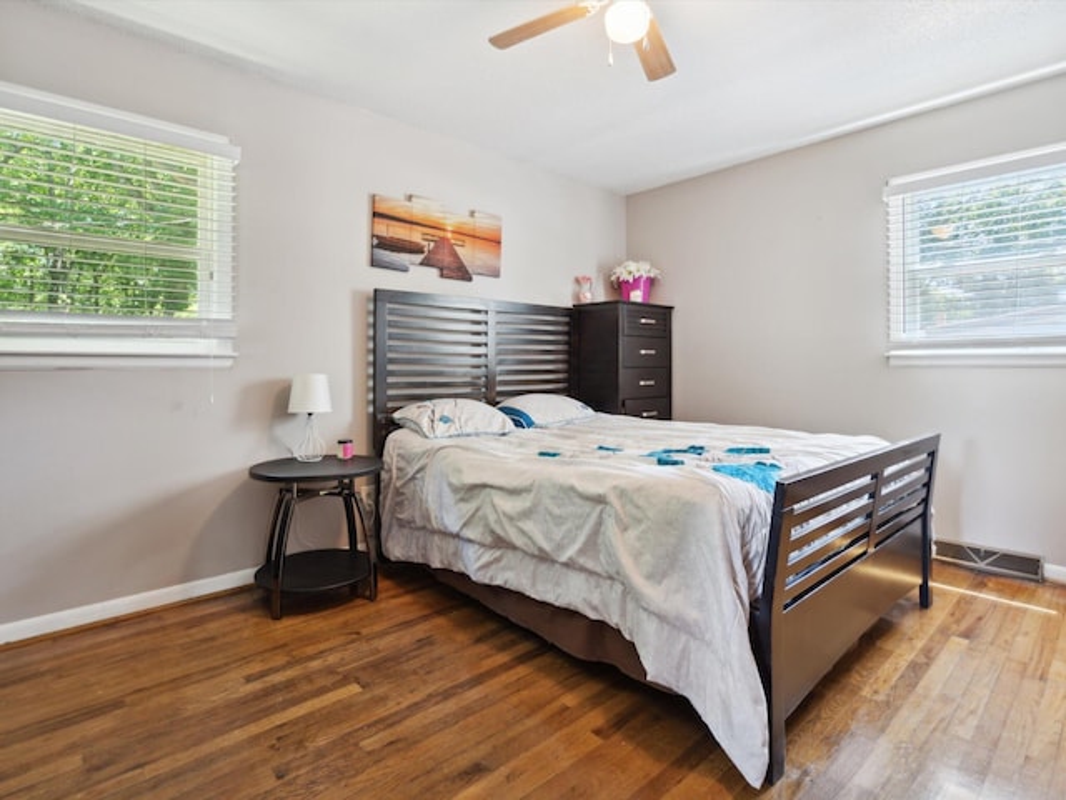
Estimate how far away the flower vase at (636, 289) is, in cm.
439.1
